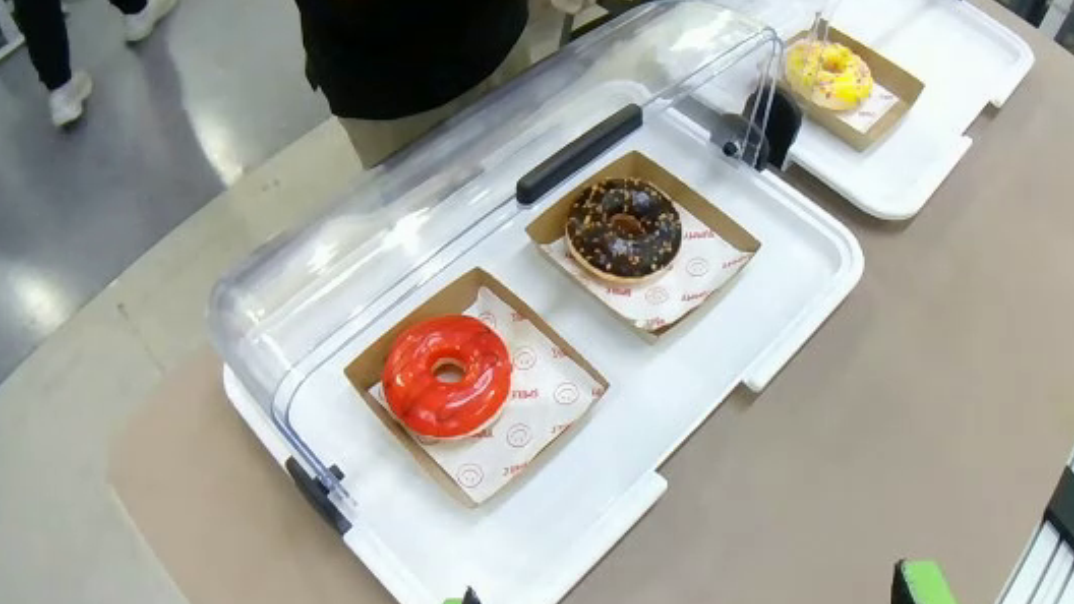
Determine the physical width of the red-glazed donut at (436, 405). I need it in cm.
approx. 8.8cm
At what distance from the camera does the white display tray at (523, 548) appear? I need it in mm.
approx. 480mm
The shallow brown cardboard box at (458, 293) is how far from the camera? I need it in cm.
approx. 53.9cm
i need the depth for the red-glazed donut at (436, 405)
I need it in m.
approx. 0.481m
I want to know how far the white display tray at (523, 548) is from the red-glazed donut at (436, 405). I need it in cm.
approx. 11.1cm
